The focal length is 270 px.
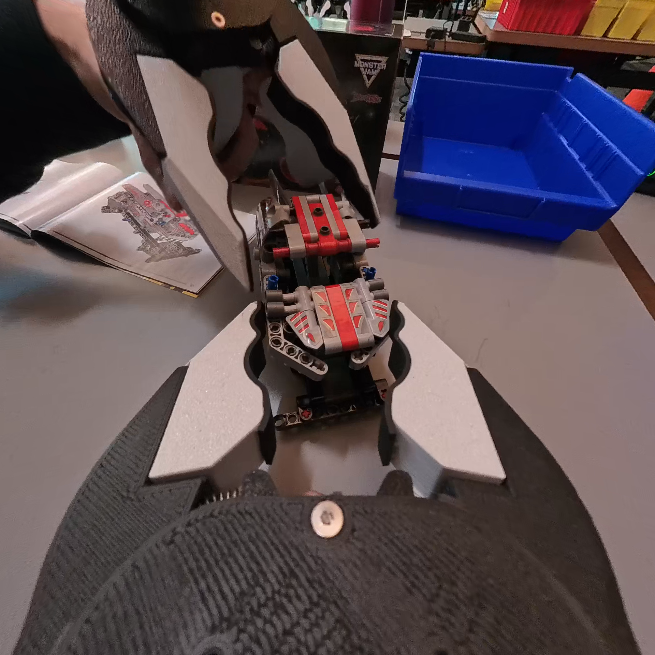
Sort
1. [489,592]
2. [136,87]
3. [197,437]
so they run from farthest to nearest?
[136,87], [197,437], [489,592]

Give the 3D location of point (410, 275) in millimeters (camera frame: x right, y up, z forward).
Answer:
(79, 50, 261)

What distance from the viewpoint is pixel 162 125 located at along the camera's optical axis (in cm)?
11.6

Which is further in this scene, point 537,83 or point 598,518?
point 537,83

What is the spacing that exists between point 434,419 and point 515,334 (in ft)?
0.642

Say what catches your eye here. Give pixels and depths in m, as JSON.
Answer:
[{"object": "black box", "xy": [365, 88], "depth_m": 0.257}, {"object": "open instruction booklet", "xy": [142, 230], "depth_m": 0.278}, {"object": "empty blue bin", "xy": [513, 159], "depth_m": 0.431}, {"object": "vehicle", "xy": [340, 330], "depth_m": 0.130}]

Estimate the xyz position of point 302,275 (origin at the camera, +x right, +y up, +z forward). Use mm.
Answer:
(-14, 30, 156)

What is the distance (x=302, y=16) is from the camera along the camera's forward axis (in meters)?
0.147

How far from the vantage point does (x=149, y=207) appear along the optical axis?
0.296 m

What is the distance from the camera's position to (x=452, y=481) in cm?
6.0

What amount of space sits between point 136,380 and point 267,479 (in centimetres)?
17.1

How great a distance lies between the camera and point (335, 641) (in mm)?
37

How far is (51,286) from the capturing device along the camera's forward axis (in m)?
0.233

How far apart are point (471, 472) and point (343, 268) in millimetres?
115

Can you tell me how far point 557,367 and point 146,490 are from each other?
256 millimetres

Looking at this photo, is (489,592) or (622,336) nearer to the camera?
(489,592)

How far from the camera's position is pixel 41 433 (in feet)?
0.532

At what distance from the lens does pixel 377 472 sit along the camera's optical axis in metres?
0.157
